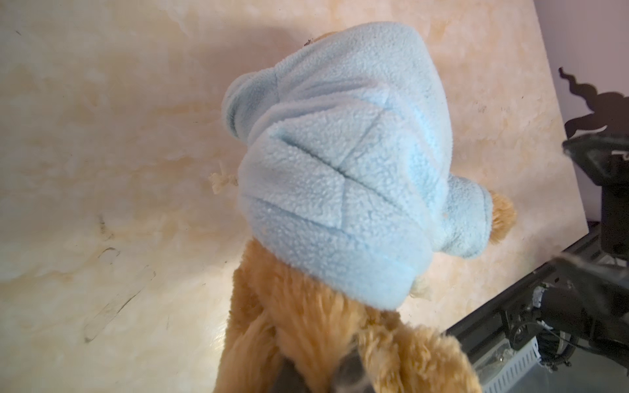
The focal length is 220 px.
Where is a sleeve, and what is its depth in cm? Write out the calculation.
Location: (466, 223)
Endpoints: (461, 256), (473, 181)
Apparent size = √((473 − 461)² + (256 − 181)²) = 76 px
Actual size ≈ 4.4 cm
Distance from the camera = focal length × actual size / apparent size = 220 × 4.4 / 76 = 12.7 cm
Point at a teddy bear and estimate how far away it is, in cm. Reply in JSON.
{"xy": [352, 199], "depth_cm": 6.4}
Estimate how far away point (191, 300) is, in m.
0.217
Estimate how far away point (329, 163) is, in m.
0.068
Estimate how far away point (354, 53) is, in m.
0.117
